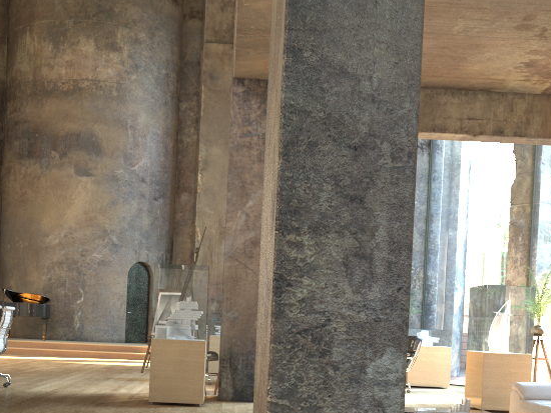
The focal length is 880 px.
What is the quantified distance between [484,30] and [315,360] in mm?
6741

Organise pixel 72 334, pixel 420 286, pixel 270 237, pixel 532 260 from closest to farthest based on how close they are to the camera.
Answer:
pixel 270 237 < pixel 420 286 < pixel 72 334 < pixel 532 260

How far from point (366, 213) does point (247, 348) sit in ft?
25.3

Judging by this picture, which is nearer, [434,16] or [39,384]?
[434,16]

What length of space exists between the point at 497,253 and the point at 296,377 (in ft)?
101

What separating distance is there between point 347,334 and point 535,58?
7.56m

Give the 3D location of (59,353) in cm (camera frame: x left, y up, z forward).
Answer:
(523, -353, 2088)

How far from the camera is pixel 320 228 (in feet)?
9.38

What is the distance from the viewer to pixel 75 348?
69.7 feet

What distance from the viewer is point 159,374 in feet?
30.8

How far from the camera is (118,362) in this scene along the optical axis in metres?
19.2

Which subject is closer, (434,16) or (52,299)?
(434,16)

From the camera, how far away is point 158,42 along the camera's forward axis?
2551cm

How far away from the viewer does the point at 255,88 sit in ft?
35.5

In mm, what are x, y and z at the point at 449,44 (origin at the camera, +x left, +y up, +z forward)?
(-1752, 1609, 9350)

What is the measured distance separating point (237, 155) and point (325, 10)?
777cm

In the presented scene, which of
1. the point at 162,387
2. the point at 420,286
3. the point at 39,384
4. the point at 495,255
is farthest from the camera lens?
the point at 495,255

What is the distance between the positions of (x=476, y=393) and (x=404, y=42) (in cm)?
849

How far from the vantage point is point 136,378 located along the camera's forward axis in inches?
543

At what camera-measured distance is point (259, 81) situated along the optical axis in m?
10.8

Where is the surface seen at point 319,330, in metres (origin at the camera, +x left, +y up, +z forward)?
(-0.14, -0.40, 2.81)

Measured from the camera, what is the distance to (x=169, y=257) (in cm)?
2556

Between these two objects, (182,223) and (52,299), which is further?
(182,223)
